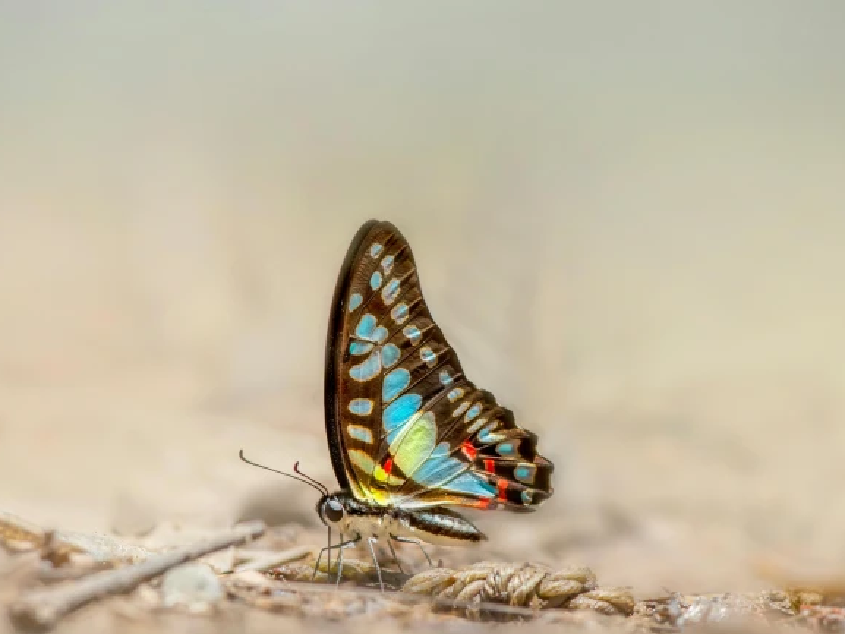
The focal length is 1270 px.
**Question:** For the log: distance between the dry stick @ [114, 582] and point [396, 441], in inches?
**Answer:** 2.6 inches.

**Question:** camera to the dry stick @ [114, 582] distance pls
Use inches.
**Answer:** 6.2 inches.

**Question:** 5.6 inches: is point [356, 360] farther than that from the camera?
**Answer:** Yep.

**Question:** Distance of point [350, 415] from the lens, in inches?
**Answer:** 8.0 inches.

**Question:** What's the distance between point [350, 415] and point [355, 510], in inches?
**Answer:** 0.6 inches.

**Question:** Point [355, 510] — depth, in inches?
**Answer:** 7.9 inches.

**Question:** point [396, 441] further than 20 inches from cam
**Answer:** Nope.

